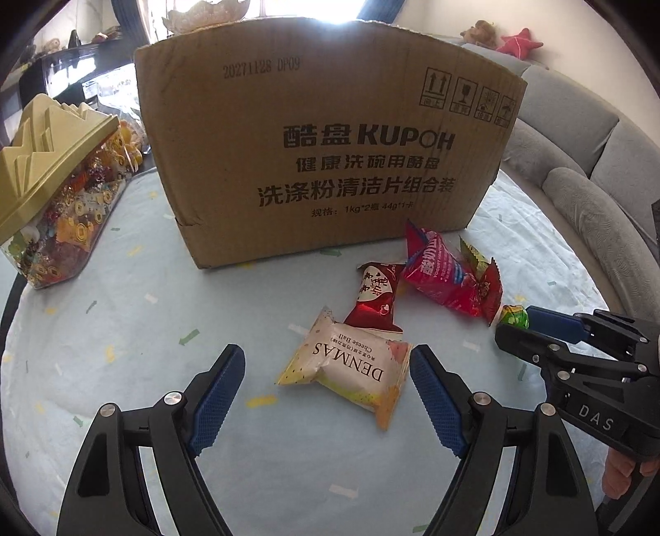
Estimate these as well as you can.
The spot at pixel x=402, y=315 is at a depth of 15.4 centimetres.
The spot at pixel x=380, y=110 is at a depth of 10.3 centimetres.
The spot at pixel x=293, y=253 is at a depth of 18.0 centimetres.
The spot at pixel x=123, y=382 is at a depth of 11.3 centimetres.
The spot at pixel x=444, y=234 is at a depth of 20.1 centimetres.
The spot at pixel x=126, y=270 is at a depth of 16.4 centimetres.
